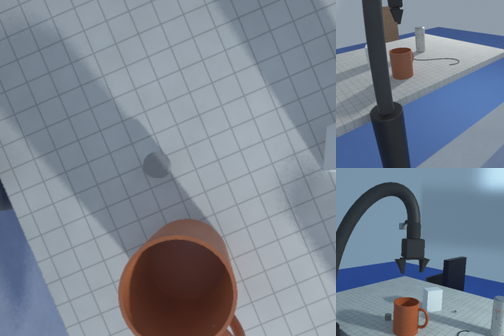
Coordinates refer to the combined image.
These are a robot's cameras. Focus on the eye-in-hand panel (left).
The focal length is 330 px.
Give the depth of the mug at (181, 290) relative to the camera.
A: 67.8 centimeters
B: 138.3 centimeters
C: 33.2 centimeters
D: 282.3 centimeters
C
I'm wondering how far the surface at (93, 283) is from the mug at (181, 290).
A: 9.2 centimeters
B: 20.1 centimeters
A
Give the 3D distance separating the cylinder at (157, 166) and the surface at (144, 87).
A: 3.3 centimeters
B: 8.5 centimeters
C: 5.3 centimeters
B
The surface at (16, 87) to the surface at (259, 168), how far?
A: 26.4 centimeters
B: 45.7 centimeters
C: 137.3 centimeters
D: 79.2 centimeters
A
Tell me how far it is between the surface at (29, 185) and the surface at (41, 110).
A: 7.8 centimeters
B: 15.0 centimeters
A
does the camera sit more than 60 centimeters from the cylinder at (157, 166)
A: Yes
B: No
B
